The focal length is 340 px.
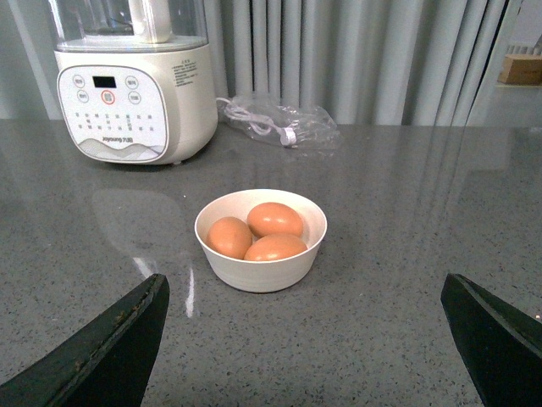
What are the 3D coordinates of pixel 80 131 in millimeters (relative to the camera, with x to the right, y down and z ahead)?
(-266, -106, 464)

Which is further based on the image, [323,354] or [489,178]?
[489,178]

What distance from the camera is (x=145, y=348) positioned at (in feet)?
0.281

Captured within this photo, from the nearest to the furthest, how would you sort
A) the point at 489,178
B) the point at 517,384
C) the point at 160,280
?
the point at 517,384 < the point at 160,280 < the point at 489,178

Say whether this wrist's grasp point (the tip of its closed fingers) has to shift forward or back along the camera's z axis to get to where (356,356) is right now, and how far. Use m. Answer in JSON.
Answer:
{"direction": "forward", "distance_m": 0.135}

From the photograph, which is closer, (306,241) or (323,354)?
(323,354)

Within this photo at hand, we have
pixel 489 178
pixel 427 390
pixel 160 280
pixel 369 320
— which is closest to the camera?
pixel 160 280

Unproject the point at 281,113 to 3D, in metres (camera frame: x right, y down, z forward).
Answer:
(0.019, -0.177, 0.631)

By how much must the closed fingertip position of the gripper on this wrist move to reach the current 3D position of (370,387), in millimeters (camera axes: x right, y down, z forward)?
(56, 94, 115)

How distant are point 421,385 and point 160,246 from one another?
0.259 metres

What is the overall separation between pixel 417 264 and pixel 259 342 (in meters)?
0.173

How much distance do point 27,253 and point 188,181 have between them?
0.207 metres

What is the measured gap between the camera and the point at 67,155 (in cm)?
56.2

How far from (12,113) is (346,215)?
0.806 meters

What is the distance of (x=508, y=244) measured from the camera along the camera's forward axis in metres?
0.349

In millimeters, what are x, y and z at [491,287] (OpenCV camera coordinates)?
(195, 70, 296)

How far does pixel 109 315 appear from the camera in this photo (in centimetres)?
7.9

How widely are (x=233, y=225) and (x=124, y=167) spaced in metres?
0.299

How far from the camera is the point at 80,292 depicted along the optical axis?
0.287 metres

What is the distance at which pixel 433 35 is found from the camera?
0.633 m

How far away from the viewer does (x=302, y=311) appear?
0.887 feet

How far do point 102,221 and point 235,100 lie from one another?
0.398 meters

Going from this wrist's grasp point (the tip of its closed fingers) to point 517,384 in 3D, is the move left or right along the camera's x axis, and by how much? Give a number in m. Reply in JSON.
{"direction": "right", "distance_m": 0.046}

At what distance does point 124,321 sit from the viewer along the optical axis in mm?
76

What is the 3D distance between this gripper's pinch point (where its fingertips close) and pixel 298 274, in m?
0.187

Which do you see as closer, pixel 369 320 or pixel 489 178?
pixel 369 320

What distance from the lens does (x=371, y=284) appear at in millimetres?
298
